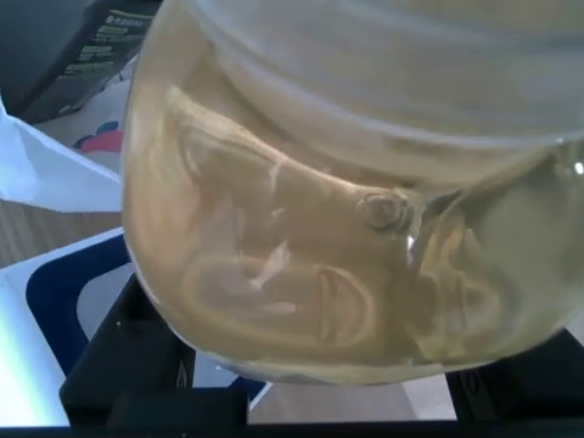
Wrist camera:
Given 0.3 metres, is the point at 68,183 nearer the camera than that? Yes
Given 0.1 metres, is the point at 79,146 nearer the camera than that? No
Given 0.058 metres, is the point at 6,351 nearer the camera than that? No
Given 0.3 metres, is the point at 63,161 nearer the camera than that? Yes
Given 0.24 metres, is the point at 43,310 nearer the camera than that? Yes
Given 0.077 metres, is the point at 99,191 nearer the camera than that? No
